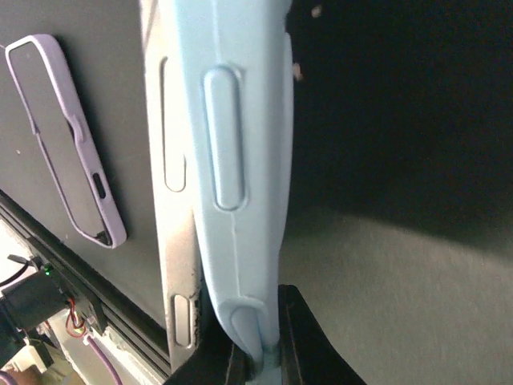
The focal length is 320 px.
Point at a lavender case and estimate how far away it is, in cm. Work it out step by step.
Location: (111, 237)
Edges: (27, 36), (105, 247)
Size in the image = √((105 − 27)² + (247 − 36)²) = 225 px
True size ≈ 15.1 cm
Depth = focal length × true size ÷ size in the image = 320 × 15.1 ÷ 225 = 21.5 cm
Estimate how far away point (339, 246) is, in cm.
11.9
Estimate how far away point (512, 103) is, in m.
0.07
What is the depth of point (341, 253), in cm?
11.9
